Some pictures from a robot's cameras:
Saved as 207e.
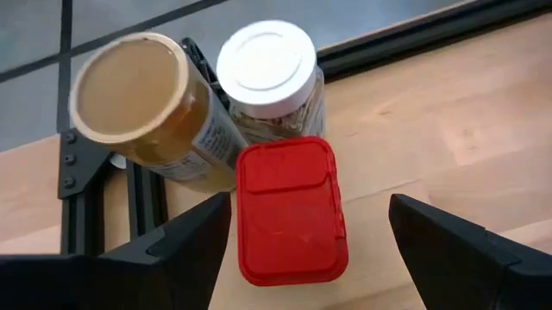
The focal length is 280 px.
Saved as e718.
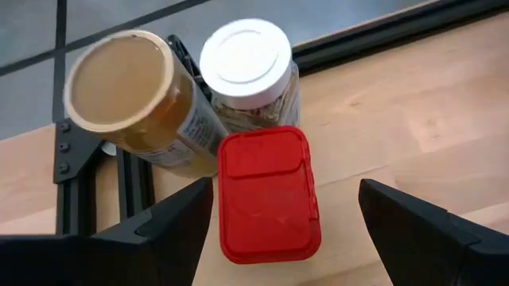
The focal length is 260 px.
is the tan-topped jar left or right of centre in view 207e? Left.
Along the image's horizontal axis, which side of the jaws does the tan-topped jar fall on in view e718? Left.
